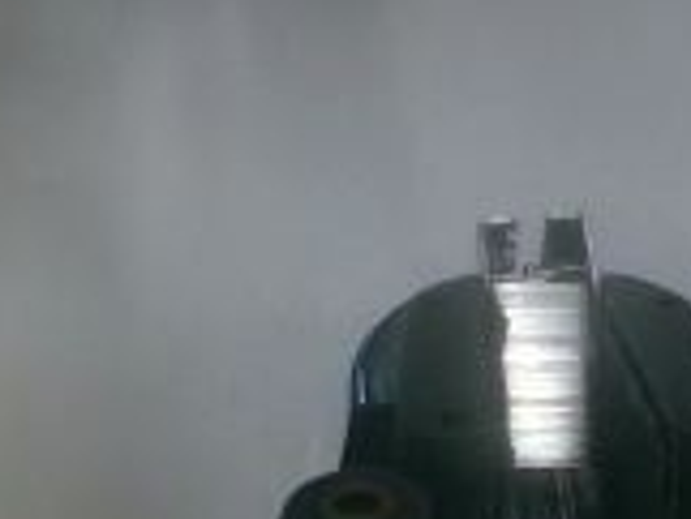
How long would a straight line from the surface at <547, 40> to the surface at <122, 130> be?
~3.4 inches
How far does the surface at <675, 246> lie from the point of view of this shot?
~6.3 inches
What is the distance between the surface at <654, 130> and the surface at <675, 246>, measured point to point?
~1.0 inches
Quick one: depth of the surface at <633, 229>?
~6.4 inches
